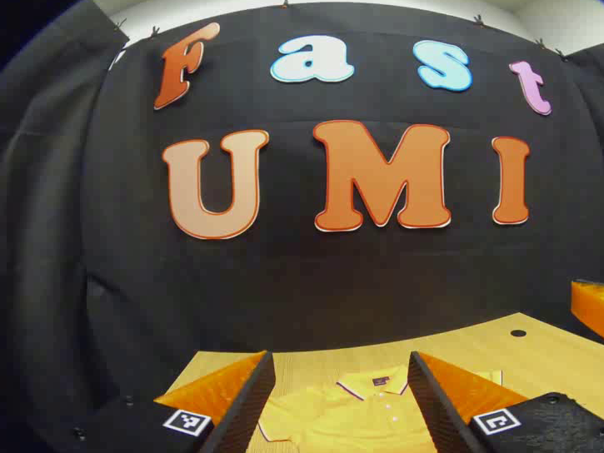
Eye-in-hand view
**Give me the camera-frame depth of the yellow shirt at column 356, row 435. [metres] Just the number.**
0.314

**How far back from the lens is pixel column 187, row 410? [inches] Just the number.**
3.0

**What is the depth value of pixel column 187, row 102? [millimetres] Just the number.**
725

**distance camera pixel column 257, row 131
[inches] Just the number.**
27.4

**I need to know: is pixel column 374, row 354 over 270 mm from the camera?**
Yep.

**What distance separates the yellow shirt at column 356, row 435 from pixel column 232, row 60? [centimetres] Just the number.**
115.0

